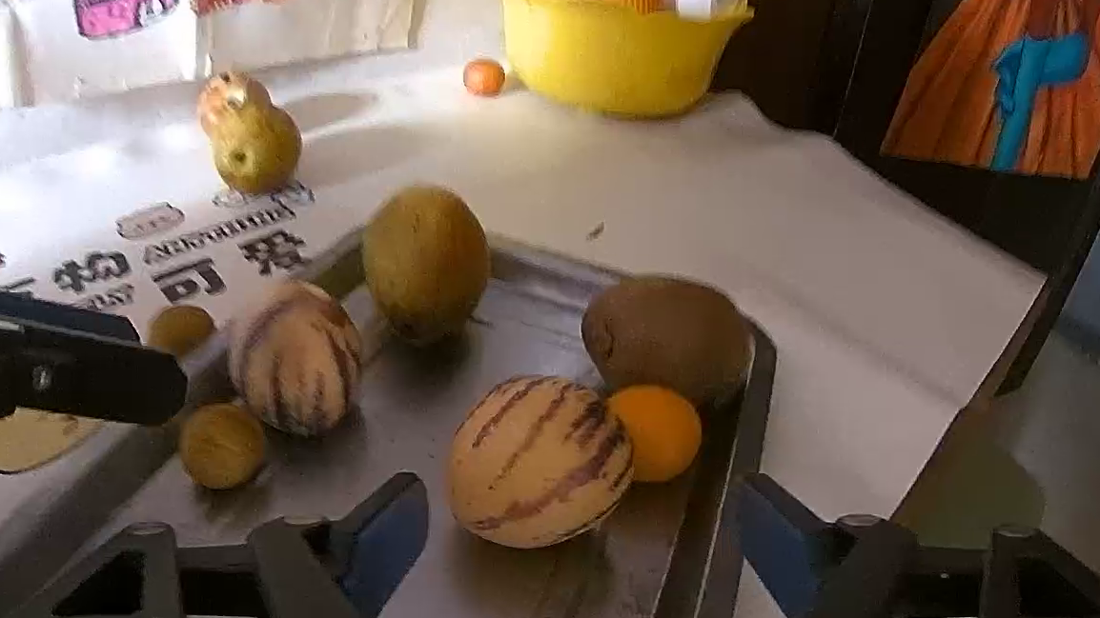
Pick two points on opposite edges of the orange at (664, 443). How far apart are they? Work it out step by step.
Physical size ≈ 3.3 cm
Endpoints: (644, 384), (676, 476)
Size in the image = √((676 − 644)² + (476 − 384)²) = 97 px
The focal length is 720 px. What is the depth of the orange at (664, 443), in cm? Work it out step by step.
Depth = focal length × physical size ÷ size in the image = 720 × 3.3 ÷ 97 = 24.5 cm
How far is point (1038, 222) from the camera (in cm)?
108.8
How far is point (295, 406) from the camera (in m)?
0.223
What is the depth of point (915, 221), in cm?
48.4
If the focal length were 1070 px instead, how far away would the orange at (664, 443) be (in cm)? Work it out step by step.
Depth = focal length × physical size ÷ size in the image = 1070 × 3.3 ÷ 97 = 36.4 cm
